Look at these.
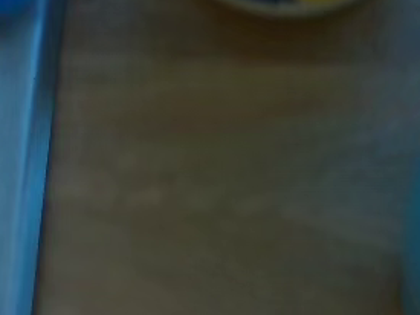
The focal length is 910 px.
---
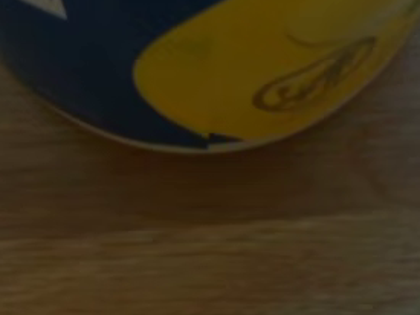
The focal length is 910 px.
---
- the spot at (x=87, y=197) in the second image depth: 9.4 in.
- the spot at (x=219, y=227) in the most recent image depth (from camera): 9.4 in.
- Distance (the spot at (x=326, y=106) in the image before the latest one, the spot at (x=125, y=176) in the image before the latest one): 3.3 in.
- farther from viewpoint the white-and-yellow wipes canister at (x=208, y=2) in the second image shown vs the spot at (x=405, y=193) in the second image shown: The spot at (x=405, y=193) in the second image shown.
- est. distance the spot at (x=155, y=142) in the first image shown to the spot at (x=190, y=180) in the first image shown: 0.8 in.
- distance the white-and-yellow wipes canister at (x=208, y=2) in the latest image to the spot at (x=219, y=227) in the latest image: 3.8 in.
